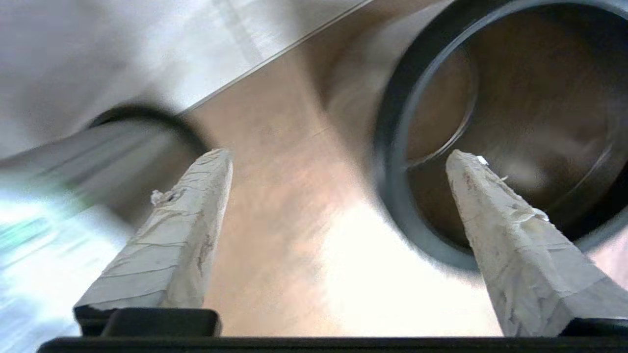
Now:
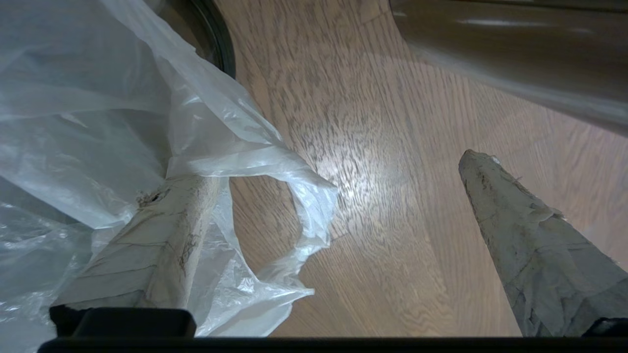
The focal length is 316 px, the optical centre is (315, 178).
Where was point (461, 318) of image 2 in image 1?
out of view
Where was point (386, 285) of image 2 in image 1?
out of view
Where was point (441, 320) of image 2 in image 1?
out of view
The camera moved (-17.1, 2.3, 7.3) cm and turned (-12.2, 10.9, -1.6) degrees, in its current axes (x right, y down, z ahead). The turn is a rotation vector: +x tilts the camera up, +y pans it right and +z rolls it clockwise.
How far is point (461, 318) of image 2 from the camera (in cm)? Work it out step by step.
Same point in image 1: out of view, so can't triangulate
Estimated depth ≈ 78.4 cm
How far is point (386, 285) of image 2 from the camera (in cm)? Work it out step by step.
Same point in image 1: out of view, so can't triangulate
Estimated depth ≈ 66.8 cm
